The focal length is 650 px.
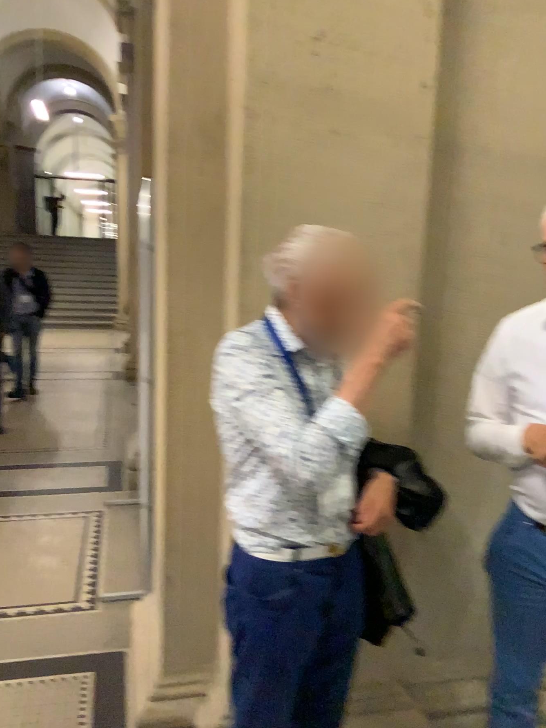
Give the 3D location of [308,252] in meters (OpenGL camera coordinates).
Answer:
(0.07, 0.23, -1.34)

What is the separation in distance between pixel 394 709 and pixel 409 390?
0.99 metres

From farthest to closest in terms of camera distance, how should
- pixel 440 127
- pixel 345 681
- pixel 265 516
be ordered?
pixel 440 127 > pixel 345 681 > pixel 265 516

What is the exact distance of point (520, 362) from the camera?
5.27 feet

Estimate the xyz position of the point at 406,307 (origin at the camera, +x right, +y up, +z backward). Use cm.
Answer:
(28, 12, -135)

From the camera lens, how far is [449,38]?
188cm

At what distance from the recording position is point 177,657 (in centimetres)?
207

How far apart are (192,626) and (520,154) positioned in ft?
5.85

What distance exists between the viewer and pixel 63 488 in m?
4.49

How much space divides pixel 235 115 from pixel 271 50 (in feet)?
0.61

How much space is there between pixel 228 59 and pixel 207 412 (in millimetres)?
974

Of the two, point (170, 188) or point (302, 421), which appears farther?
point (170, 188)

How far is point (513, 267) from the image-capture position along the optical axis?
6.67ft

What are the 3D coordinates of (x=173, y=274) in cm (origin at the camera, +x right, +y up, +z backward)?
(-30, 27, -194)

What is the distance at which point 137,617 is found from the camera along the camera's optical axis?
2.46 metres

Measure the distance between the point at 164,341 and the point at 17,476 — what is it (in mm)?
3172

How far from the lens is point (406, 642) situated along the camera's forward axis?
2.11 m

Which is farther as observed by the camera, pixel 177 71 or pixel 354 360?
pixel 177 71

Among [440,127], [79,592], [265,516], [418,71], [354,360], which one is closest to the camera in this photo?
[354,360]

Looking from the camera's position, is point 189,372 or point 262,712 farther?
point 189,372

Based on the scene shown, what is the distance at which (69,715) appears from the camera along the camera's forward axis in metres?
2.27

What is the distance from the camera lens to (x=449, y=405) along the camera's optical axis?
6.76ft

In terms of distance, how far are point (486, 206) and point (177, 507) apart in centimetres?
133
